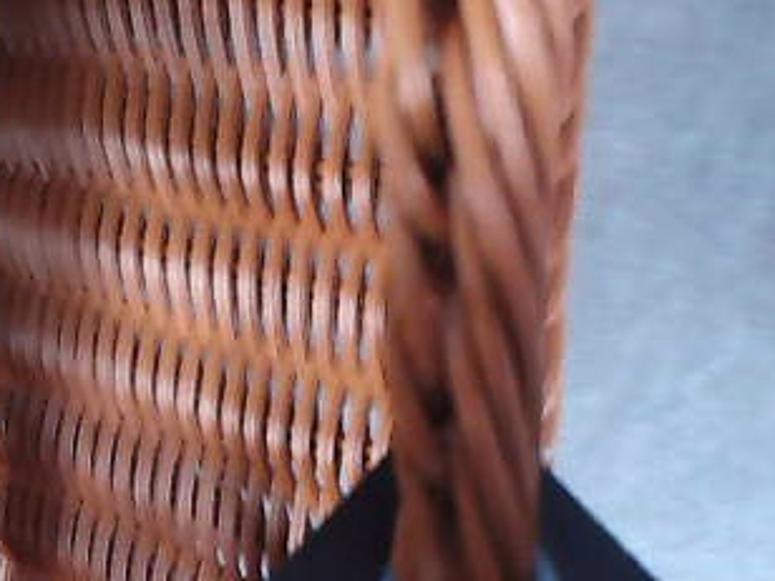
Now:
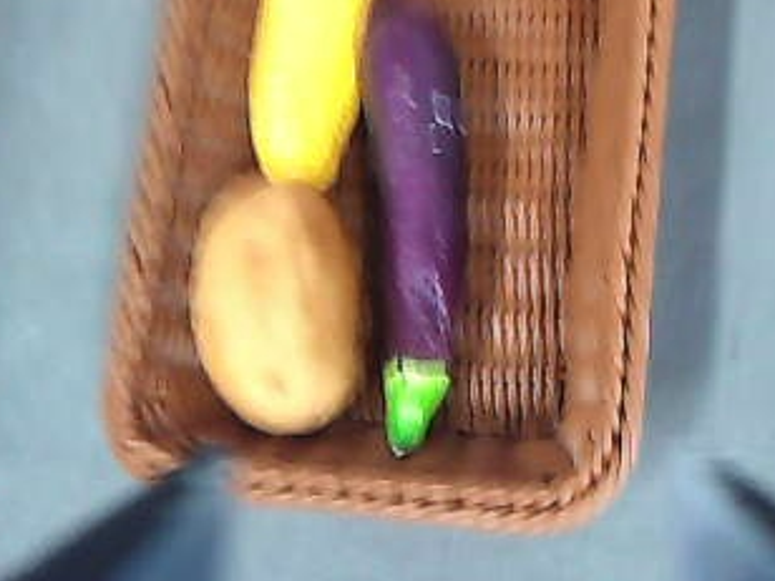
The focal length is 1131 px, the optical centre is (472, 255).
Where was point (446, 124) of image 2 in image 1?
out of view
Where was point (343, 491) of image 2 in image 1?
hidden
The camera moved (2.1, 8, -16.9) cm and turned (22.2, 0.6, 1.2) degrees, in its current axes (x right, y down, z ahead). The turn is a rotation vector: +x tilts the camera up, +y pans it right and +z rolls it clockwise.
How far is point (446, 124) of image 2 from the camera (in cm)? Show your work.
Match in image 1: out of view, so can't triangulate
Estimated depth ≈ 42.4 cm
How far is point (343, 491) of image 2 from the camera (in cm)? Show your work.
Match in image 1: hidden, so can't triangulate
Estimated depth ≈ 39.5 cm
